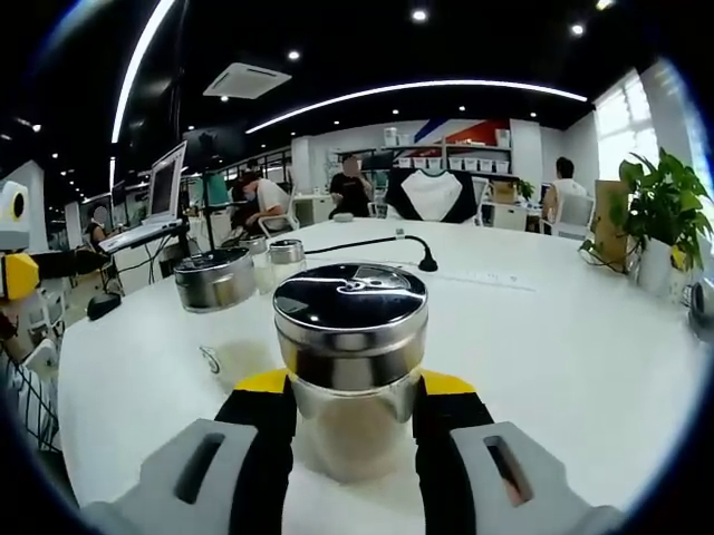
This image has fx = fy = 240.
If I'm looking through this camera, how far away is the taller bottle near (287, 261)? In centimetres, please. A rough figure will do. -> Around 28 cm.
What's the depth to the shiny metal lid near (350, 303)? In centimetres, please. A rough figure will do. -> About 7 cm from the camera.
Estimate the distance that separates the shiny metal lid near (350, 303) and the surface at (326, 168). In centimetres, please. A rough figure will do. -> Approximately 629 cm.
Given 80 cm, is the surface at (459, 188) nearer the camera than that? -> no
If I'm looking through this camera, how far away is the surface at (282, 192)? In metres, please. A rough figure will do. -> I'd estimate 2.11 m.
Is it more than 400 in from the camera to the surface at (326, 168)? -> no
